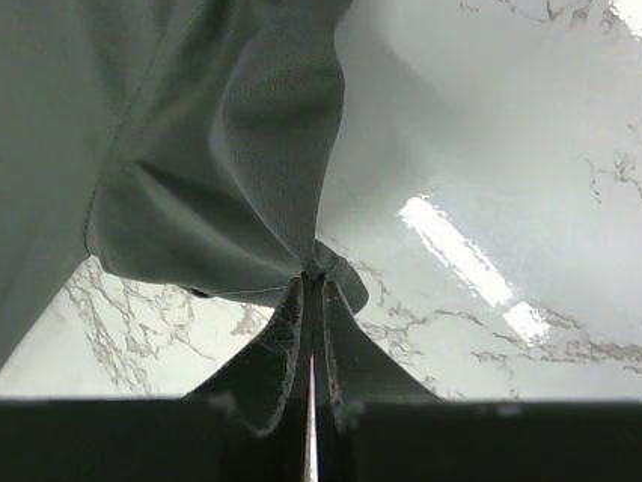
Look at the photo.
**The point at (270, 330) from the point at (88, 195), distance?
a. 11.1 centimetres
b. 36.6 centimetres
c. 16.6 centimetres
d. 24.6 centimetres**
c.

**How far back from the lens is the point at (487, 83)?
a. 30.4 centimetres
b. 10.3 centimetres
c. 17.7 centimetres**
c.

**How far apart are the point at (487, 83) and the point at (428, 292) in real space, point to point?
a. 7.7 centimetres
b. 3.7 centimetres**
a.

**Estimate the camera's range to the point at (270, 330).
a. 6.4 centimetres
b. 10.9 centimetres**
b.

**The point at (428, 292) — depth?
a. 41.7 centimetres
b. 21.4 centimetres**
b.

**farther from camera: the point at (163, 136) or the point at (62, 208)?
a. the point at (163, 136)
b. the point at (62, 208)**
b.

